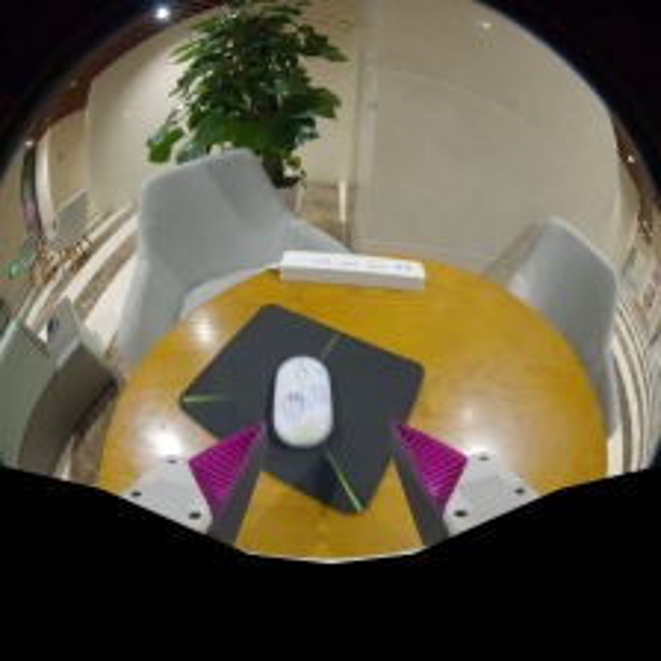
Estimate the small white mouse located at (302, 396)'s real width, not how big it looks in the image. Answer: roughly 5.4cm
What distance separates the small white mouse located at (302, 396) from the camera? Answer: Close to 25.5cm.
